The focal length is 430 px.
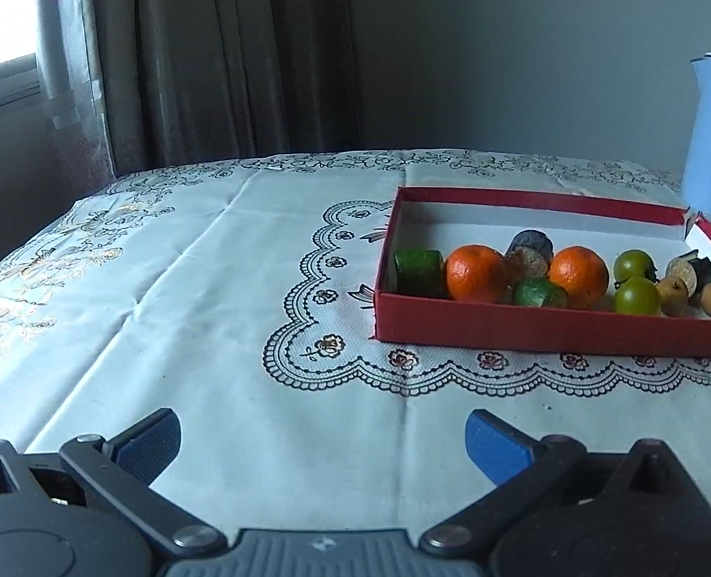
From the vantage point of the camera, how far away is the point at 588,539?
0.175ft

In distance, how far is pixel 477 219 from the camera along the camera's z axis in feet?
1.272

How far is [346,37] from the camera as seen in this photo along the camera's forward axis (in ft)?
3.876

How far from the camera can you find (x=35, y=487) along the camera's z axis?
2.44 inches

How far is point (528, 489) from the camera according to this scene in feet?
0.238

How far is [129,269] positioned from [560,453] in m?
0.373

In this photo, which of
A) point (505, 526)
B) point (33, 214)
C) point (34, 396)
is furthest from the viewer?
point (33, 214)

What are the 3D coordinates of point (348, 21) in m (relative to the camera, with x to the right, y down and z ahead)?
(-0.007, -0.827, 1.157)

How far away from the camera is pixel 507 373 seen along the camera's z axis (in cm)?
22.8

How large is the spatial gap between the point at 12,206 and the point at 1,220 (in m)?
0.036

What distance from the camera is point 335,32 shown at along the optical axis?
1165 mm

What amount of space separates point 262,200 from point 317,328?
24.8cm

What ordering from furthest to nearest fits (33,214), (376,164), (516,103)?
1. (516,103)
2. (33,214)
3. (376,164)

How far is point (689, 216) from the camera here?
0.342 m

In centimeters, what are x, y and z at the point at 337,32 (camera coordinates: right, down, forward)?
(-4.2, -78.9, 116.5)

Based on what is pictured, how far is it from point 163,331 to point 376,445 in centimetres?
16.8

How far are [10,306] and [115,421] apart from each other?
0.758ft

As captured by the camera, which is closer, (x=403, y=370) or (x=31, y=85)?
(x=403, y=370)

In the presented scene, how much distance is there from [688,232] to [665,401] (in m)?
0.254

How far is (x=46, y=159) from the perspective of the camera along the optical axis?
2.235 ft

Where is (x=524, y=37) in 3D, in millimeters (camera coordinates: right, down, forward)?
(471, -685, 973)

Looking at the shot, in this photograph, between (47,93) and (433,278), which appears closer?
(433,278)

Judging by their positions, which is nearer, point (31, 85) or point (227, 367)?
point (227, 367)
